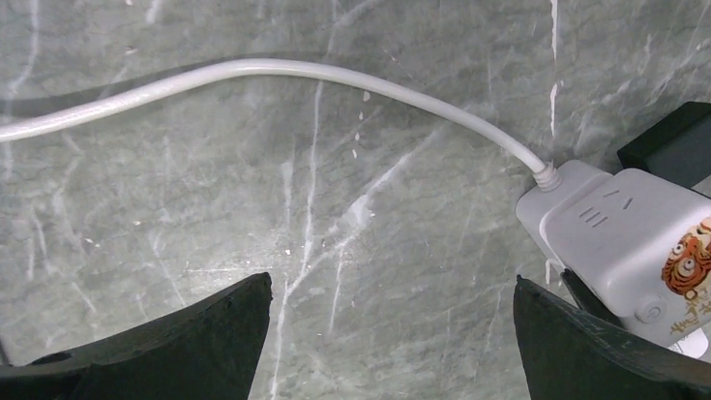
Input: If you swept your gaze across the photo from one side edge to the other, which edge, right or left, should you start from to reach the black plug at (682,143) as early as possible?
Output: right
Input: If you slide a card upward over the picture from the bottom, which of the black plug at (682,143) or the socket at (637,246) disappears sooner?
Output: the socket
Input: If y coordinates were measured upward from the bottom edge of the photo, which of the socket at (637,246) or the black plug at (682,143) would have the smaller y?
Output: the socket
